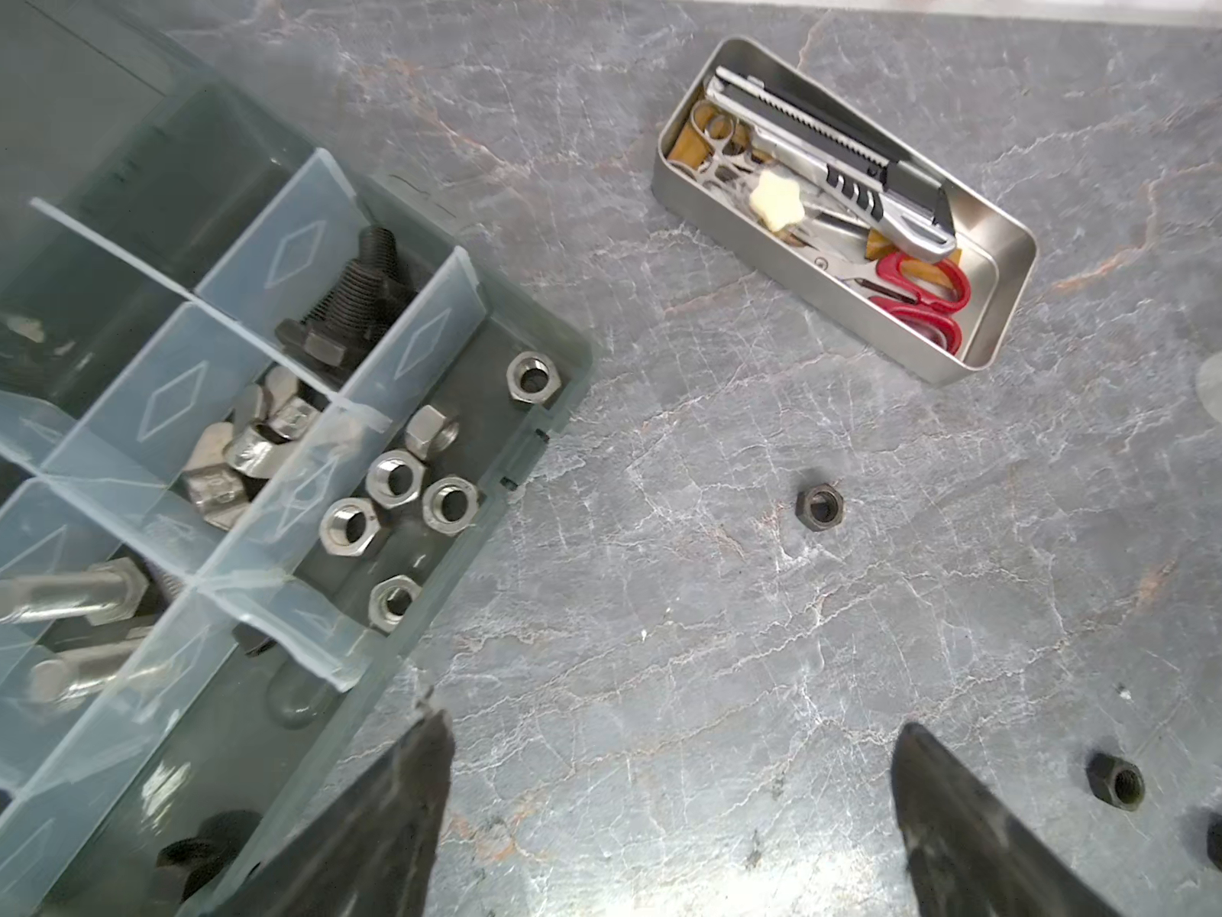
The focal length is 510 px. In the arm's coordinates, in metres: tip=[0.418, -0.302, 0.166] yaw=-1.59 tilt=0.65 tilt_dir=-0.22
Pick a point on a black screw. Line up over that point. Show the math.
Black screw: pixel (353, 306)
Spot straight below the gripper: (613, 625)
Gap right in the picture ≈ -0.112 m
Gap up in the picture ≈ 0.127 m
Picture right, in the arm's axes = (cos(yaw), sin(yaw)) = (cos(-1.59), sin(-1.59)) = (-0.019, -1.000)
Picture up, in the arm's axes = (-sin(yaw), cos(yaw)) = (1.000, -0.019)
Move = gap right × picture right + gap up × picture up = -0.112 × (-0.019, -1.000) + 0.127 × (1.000, -0.019) = (0.129, 0.110) m
Goal = tip + move = (0.418, -0.302) + (0.129, 0.110) = (0.547, -0.192) m
Distance to move = √(0.129² + 0.110²) = 0.170 m
Lined up before moving (within 0.02 m)? 0.170 ≥ 0.02, so no
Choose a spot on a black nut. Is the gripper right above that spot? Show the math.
Black nut: pixel (819, 505)
Spot straight below the gripper: (613, 625)
Gap right in the picture ≈ 0.104 m
Gap up in the picture ≈ 0.055 m
Picture right, in the arm's axes = (cos(yaw), sin(yaw)) = (cos(-1.59), sin(-1.59)) = (-0.019, -1.000)
Picture up, in the arm's axes = (-sin(yaw), cos(yaw)) = (1.000, -0.019)
Move = gap right × picture right + gap up × picture up = 0.104 × (-0.019, -1.000) + 0.055 × (1.000, -0.019) = (0.053, -0.105) m
Goal = tip + move = (0.418, -0.302) + (0.053, -0.105) = (0.471, -0.407) m
Distance to move = √(0.053² + (-0.105)²) = 0.118 m
Lined up (within 0.02 m)? 0.118 ≥ 0.02, so no
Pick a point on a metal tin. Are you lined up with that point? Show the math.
Metal tin: pixel (993, 262)
Spot straight below the gripper: (613, 625)
Gap right in the picture ≈ 0.213 m
Gap up in the picture ≈ 0.186 m
Picture right, in the arm's axes = (cos(yaw), sin(yaw)) = (cos(-1.59), sin(-1.59)) = (-0.019, -1.000)
Picture up, in the arm's axes = (-sin(yaw), cos(yaw)) = (1.000, -0.019)
Move = gap right × picture right + gap up × picture up = 0.213 × (-0.019, -1.000) + 0.186 × (1.000, -0.019) = (0.182, -0.217) m
Goal = tip + move = (0.418, -0.302) + (0.182, -0.217) = (0.600, -0.519) m
Distance to move = √(0.182² + (-0.217)²) = 0.283 m
Lined up (within 0.02 m)? 0.283 ≥ 0.02, so no
